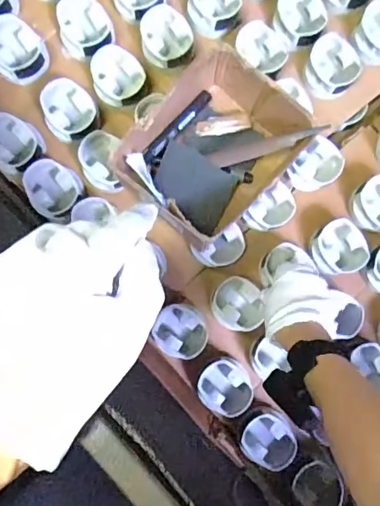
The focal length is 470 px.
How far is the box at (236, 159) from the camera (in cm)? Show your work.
Endpoints: (282, 89), (163, 219)
Physical size: about 23.0 cm
Size in pixels = sqrt((282 - 163)^2 + (219 - 89)^2) = 176 px
Depth = focal length * physical size / size in pixels = 470 * 23.0 / 176 = 61.4 cm
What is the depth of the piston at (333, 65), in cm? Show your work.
Endpoints: (308, 88), (351, 45)
Physical size: about 9.0 cm
Size in pixels = sqrt((351 - 308)^2 + (88 - 45)^2) = 61 px
Depth = focal length * physical size / size in pixels = 470 * 9.0 / 61 = 69.3 cm
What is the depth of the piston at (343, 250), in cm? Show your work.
Endpoints: (310, 246), (368, 247)
Physical size: about 8.5 cm
Size in pixels = sqrt((368 - 310)^2 + (247 - 246)^2) = 58 px
Depth = focal length * physical size / size in pixels = 470 * 8.5 / 58 = 68.9 cm
